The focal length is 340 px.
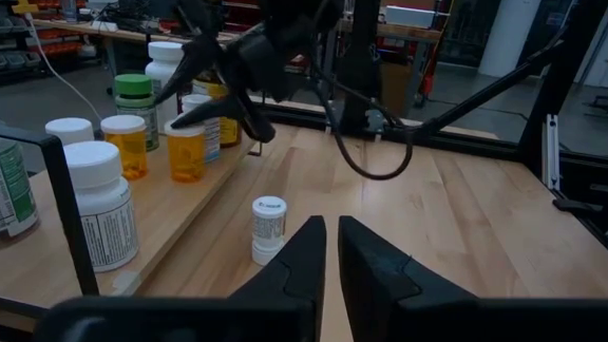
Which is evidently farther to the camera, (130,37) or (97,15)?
(97,15)

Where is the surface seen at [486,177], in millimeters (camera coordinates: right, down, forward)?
(334, 13, 621)

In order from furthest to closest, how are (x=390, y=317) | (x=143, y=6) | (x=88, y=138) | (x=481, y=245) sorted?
(x=143, y=6) > (x=481, y=245) > (x=88, y=138) > (x=390, y=317)

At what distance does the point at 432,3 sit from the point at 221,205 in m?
2.554

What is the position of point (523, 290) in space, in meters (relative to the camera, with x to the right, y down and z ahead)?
(0.238, 0.130, 0.366)

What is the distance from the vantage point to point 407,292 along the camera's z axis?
0.061m

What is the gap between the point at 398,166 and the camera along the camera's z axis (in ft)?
2.062

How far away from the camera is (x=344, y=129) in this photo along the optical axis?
73.7 centimetres

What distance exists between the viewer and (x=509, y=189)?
59.0 centimetres

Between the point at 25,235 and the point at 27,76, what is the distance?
432.2cm

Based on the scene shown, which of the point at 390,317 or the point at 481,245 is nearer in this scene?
the point at 390,317

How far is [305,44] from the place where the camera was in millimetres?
403

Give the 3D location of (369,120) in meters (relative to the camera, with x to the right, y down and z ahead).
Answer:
(0.145, -0.110, 0.750)

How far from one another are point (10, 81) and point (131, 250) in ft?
14.220

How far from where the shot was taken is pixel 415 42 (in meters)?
2.384

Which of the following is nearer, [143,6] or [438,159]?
[438,159]

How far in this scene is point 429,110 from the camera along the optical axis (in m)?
3.290

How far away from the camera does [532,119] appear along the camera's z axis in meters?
0.674

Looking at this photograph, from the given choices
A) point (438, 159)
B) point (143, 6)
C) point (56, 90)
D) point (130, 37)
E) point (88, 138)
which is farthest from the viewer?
point (56, 90)

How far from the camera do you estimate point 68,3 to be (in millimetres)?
2377

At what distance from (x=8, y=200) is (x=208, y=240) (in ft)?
0.596

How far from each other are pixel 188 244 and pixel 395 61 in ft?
8.529

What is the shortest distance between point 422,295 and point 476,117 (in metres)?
3.597
